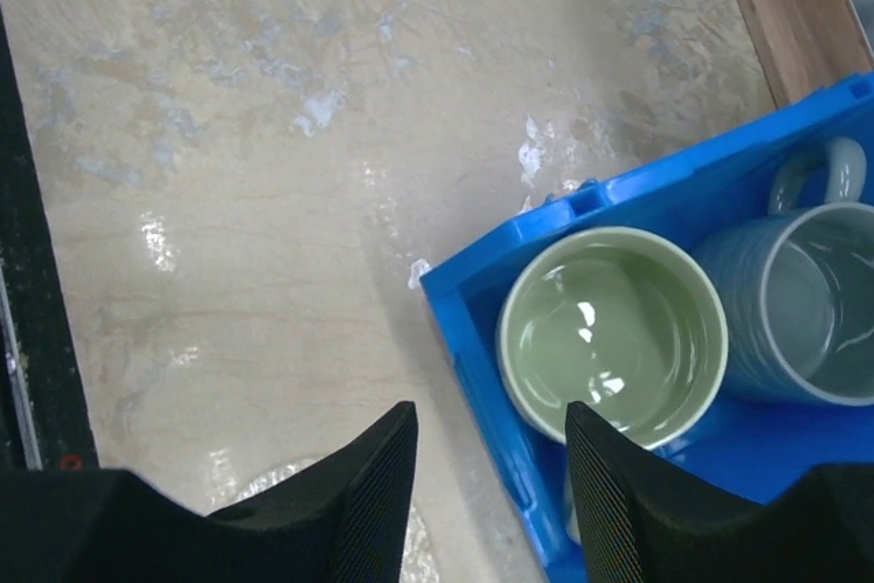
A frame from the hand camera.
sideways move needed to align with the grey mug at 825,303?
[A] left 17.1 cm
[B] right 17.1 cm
B

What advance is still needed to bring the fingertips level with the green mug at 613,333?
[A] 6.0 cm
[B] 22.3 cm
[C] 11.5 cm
C

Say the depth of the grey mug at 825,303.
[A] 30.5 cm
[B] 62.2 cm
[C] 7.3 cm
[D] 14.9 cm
A

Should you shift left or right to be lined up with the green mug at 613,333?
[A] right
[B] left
A

